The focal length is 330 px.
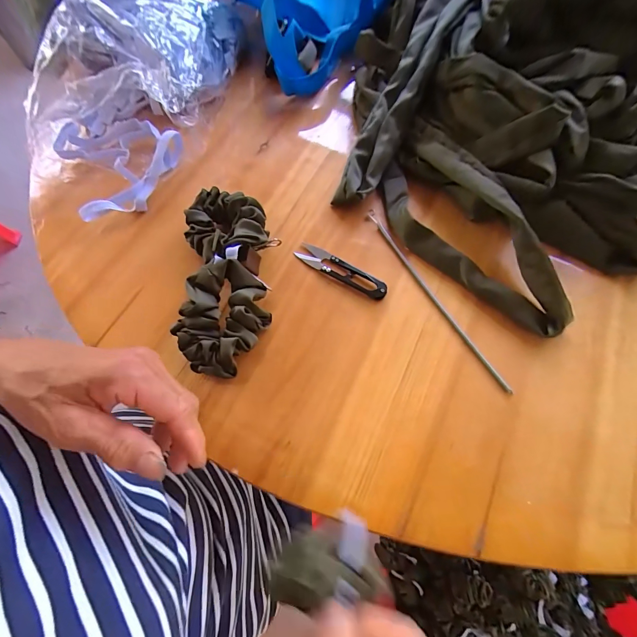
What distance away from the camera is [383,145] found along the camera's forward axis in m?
0.358

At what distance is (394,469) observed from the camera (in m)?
0.257

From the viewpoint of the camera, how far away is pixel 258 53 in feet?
1.681

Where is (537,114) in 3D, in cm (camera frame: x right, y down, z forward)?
(20.3, -18.8, 30.1)

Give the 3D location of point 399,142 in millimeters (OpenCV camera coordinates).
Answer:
(91, -197, 364)

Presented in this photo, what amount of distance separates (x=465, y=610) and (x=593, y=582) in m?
0.299

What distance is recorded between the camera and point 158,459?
0.601 ft

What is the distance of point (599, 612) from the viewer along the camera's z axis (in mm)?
644

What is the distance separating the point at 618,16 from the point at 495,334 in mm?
372

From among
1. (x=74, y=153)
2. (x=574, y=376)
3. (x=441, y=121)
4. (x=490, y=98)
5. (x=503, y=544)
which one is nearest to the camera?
(x=503, y=544)

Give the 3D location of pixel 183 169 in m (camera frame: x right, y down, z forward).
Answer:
(-0.173, -0.191, 0.417)

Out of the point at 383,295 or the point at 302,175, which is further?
the point at 302,175

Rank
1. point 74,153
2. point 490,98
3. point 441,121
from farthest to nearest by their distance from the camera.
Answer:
point 74,153 > point 441,121 > point 490,98

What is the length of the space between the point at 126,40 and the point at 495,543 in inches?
26.07

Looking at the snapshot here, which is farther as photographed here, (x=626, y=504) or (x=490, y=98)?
(x=490, y=98)

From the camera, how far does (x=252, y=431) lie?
272 mm

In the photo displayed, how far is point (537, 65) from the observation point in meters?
0.337

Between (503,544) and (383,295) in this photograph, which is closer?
(503,544)

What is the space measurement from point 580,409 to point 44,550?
37.4 centimetres

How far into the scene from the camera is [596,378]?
27.6cm

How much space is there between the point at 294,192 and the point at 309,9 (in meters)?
0.359

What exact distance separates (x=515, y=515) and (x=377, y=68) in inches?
19.80

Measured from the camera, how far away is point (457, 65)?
13.23 inches
